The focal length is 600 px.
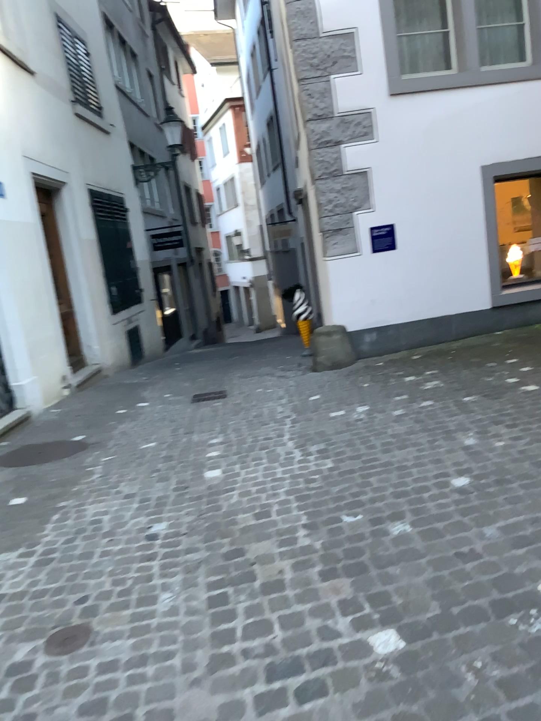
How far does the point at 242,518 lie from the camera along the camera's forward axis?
298 centimetres

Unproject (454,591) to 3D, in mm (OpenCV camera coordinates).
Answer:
(628, 814, 2043)

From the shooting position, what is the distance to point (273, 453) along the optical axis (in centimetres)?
393

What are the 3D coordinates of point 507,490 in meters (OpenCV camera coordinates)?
(1.06, 0.62, 2.68)

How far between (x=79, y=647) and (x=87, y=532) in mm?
1030

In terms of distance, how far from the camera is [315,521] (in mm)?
2795

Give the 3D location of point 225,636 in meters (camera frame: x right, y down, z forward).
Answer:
(-0.15, 0.97, 2.05)

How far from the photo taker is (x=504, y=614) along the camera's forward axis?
6.16 feet

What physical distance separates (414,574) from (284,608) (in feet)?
1.60

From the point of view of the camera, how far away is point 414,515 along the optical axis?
2.65m

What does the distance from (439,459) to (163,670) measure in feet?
6.18

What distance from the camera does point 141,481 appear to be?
3.79 meters

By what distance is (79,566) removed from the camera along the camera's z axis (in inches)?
107

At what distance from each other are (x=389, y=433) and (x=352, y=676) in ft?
7.29

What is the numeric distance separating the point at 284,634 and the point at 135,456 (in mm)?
2595

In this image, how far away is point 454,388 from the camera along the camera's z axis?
463cm

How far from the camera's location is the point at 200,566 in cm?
256
